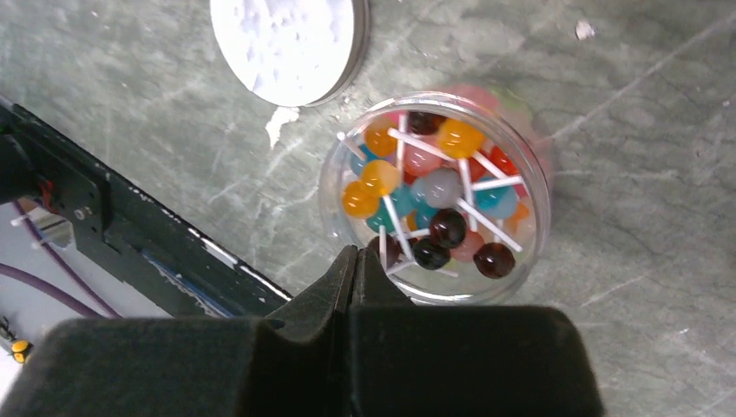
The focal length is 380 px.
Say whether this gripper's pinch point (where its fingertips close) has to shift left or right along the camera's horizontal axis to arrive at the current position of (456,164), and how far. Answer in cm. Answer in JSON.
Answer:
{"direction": "right", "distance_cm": 3.4}

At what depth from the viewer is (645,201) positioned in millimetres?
156

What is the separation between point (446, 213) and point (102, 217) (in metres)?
0.326

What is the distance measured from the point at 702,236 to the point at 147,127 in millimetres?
325

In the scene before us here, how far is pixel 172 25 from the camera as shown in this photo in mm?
221

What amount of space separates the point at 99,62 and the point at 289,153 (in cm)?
16.2

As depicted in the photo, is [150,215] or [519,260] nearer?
[519,260]

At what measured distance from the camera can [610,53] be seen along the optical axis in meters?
0.141

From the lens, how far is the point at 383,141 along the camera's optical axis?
13.5cm

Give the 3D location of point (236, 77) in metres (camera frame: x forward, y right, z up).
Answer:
(0.217, -0.080, 0.075)

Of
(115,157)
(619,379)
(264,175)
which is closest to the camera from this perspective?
(619,379)

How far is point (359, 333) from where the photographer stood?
33 millimetres

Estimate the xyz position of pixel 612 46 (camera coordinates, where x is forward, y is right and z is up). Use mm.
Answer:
(140, 89, 60)

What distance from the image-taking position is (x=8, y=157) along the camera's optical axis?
31.2cm

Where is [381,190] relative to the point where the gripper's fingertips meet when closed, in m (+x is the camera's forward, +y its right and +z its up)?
(-0.009, 0.008, 0.025)

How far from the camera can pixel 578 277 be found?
18.2 centimetres

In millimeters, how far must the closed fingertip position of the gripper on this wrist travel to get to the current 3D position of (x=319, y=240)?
97

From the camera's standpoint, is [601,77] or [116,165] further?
[116,165]

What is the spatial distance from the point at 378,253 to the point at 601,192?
0.329 feet

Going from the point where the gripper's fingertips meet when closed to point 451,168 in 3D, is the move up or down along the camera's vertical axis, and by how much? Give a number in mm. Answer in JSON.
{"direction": "up", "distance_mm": 32}

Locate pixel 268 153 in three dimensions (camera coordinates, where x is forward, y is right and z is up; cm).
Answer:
(23.0, -6.5, 3.3)

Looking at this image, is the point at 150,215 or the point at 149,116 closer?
the point at 149,116

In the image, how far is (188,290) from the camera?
32.4 cm

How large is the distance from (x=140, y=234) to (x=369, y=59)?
266 millimetres

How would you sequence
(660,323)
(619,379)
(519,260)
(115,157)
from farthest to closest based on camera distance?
(115,157)
(619,379)
(660,323)
(519,260)

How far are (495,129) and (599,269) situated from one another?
0.104 m

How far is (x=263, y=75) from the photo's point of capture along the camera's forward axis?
0.636 ft
